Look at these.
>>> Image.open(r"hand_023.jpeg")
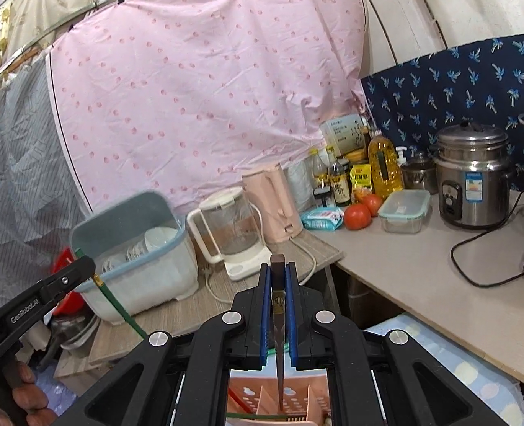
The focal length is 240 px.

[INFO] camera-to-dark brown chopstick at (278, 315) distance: 0.114m
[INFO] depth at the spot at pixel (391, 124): 0.915m
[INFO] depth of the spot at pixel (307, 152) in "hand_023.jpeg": 0.971m
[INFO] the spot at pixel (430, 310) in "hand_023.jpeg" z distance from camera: 0.336m
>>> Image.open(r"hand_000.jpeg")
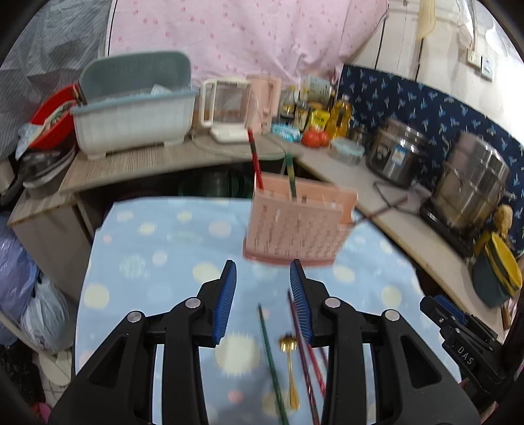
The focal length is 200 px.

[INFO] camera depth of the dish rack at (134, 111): 0.414m
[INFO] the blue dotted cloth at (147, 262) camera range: 0.307m
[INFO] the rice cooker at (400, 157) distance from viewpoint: 0.645m
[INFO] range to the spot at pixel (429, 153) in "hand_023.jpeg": 0.801m
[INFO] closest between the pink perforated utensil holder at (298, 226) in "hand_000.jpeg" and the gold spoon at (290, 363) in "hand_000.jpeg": the gold spoon
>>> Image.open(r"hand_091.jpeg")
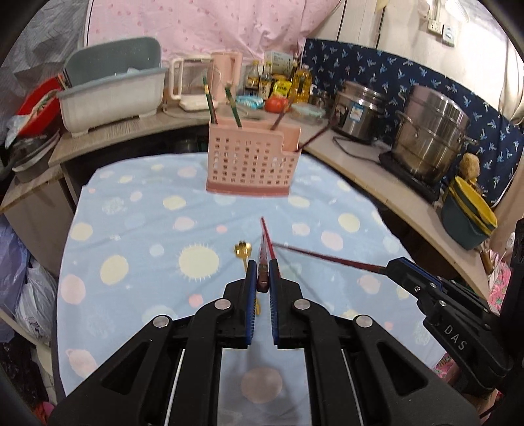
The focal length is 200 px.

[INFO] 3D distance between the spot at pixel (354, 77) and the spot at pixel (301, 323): 1.261m
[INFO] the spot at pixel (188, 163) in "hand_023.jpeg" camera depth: 0.797m
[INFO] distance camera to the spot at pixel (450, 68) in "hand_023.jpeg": 0.490m
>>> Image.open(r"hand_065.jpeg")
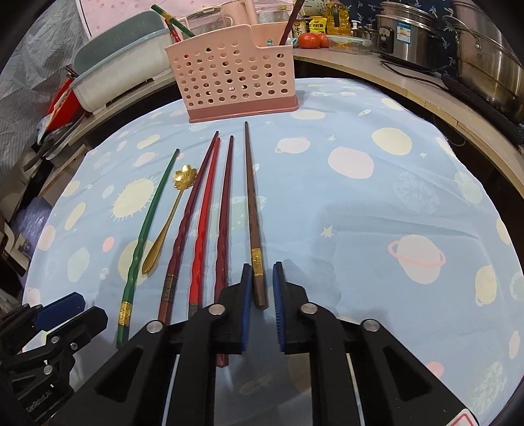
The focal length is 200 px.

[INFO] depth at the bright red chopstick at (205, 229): 0.155m
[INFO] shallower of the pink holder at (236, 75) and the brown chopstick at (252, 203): the brown chopstick
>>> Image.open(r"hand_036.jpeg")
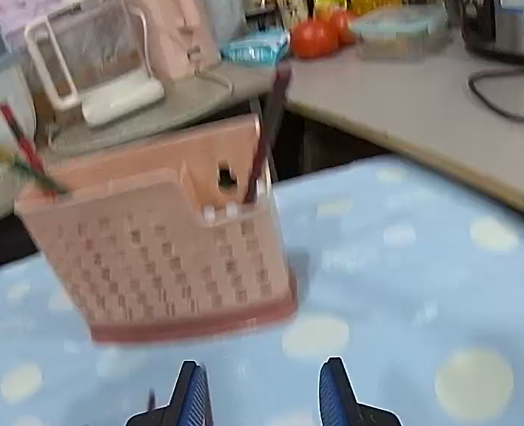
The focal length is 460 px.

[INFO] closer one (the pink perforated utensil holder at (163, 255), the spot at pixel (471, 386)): the spot at pixel (471, 386)
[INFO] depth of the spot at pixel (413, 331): 0.305m
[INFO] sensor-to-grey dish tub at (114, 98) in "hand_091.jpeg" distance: 0.430m
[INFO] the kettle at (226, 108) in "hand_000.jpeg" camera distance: 0.634m
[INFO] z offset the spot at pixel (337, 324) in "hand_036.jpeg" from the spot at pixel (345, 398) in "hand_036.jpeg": 0.238m
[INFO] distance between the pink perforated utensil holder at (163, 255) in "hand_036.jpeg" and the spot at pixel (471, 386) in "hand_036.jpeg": 0.226m
